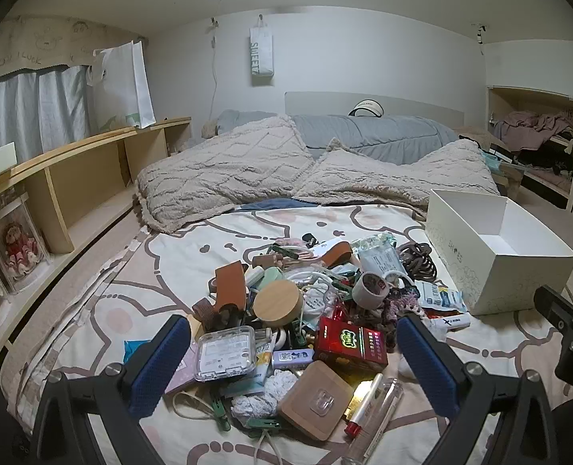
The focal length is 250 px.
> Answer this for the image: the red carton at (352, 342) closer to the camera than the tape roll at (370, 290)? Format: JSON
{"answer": true}
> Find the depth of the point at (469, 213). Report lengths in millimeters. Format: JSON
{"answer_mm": 506}
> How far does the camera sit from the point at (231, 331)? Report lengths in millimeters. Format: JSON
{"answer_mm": 268}
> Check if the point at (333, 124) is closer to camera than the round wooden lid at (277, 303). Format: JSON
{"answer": false}
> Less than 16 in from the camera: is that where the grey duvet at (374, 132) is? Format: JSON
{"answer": false}
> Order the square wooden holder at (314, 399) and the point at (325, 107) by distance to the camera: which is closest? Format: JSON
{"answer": "square wooden holder at (314, 399)"}
